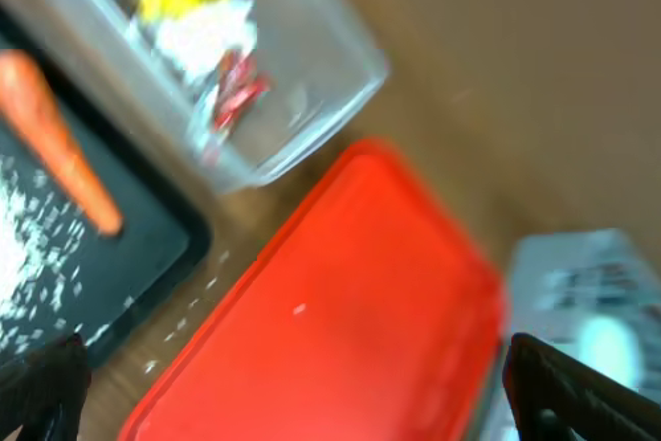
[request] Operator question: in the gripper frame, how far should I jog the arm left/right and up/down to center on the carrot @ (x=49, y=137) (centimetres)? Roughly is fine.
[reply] left: 18 centimetres; down: 2 centimetres
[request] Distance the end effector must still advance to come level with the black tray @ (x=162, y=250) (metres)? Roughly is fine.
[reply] 0.23 metres
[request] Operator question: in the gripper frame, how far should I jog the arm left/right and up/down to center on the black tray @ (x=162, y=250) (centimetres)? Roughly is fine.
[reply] left: 12 centimetres; down: 12 centimetres
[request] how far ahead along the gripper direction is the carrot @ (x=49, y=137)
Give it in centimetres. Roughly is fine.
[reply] 23 centimetres
